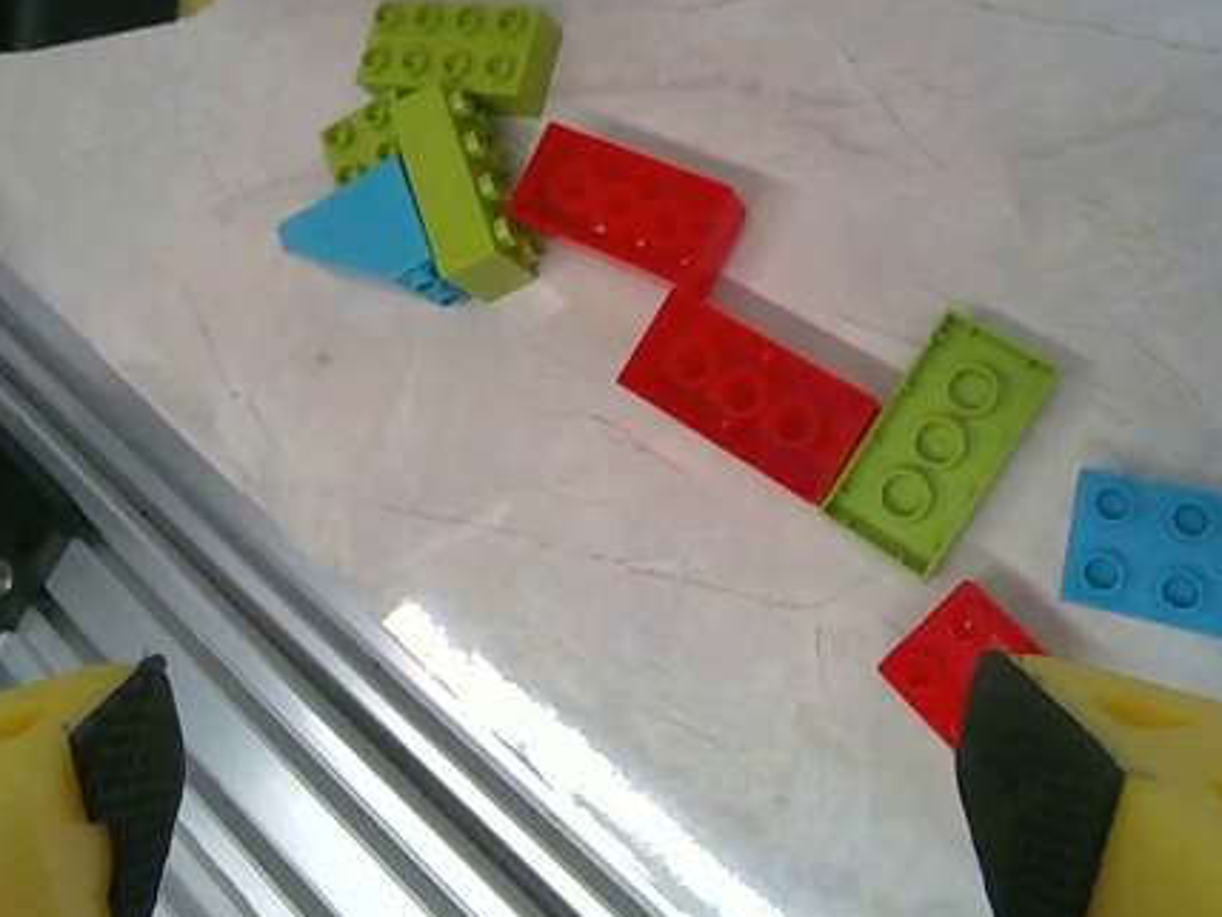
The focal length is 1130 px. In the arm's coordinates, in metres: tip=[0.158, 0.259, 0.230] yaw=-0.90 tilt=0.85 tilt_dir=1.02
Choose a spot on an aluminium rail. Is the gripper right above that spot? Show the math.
Aluminium rail: at (224, 581)
Going straight down, the gripper lands at: (876, 683)
Offset right in the picture ≈ -0.212 m
Offset up in the picture ≈ 0.033 m
Picture right, in the arm's axes = (cos(yaw), sin(yaw)) = (cos(-0.90), sin(-0.90)) = (0.622, -0.783)
Picture up, in the arm's axes = (-sin(yaw), cos(yaw)) = (0.783, 0.622)
Move = offset right · picture right + offset up · picture up = -0.212 · (0.622, -0.783) + 0.033 · (0.783, 0.622) = (-0.106, 0.187) m
Target = tip + move = (0.158, 0.259) + (-0.106, 0.187) = (0.052, 0.446) m
Distance to move = √((-0.106)² + 0.187²) = 0.215 m
Lined up (within 0.02 m)? 0.215 ≥ 0.02, so no
